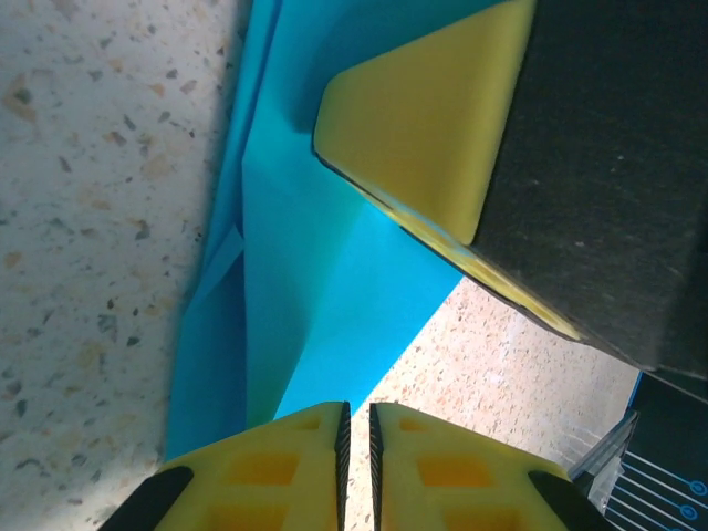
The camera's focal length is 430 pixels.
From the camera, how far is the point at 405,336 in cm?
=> ~14.2 cm.
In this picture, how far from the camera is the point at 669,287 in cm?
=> ~5.9 cm.
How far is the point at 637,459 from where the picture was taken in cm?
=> ~59.7 cm.
